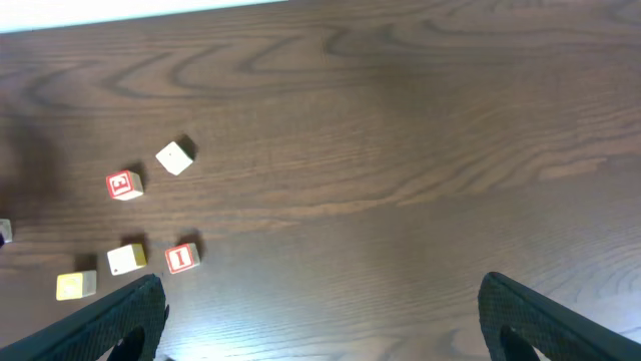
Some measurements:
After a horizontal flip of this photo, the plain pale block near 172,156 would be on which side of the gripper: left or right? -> right
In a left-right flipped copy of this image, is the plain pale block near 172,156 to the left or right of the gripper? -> right
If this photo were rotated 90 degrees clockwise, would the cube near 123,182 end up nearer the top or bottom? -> top
